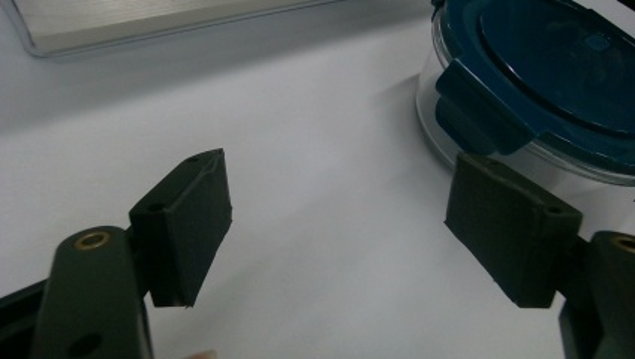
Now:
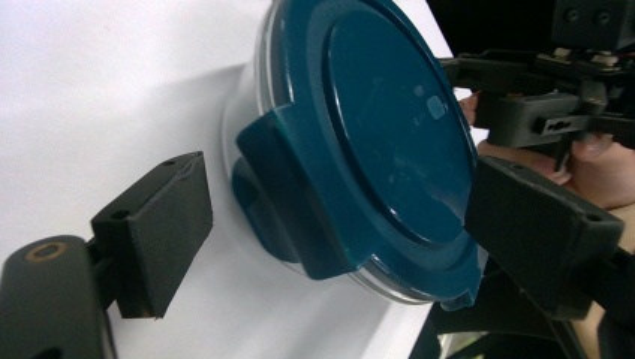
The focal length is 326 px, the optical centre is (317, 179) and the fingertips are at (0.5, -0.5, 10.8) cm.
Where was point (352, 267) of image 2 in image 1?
[533, 134]
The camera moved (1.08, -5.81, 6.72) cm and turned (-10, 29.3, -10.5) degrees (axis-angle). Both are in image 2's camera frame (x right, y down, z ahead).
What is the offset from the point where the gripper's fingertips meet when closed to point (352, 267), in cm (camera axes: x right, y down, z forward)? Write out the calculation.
In image 1: (533, 134)
Lens distortion: small
With the camera's turn undone = (533, 134) rotated by (10, -29.3, 10.5) degrees = (353, 107)
Disparity in y = 107 − 267 = -160 px
Pixels from centre = 107 − 179 = -72 px
Depth = (focal length × move down − pixels from centre × move ahead) / disparity = (326 × (-5.81) − (-72) × 6.72) / (-160) = (-1894.06 − (-483.84)) / (-160) = -1410.22 / (-160) = 8.8 cm
Right of the camera = (x − centre x) × depth / focal length = (352 − 317) × 8.8 / 326 = 0.9 cm
Down from the camera = (y − centre y) × depth / focal length = (267 − 179) × 8.8 / 326 = 2.4 cm
Offset = (right, down, depth) − fingertips = (0.9, 2.4, 8.8) − (0.5, -0.5, 10.8) = (0.4, 2.9, -2.0) cm
Between the fingers? no
